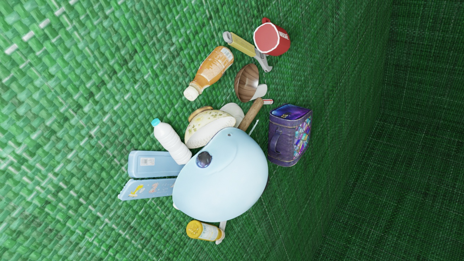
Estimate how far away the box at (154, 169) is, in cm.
80.4
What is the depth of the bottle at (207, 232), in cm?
106.2
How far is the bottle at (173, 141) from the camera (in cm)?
78.1
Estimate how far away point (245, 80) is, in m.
0.992
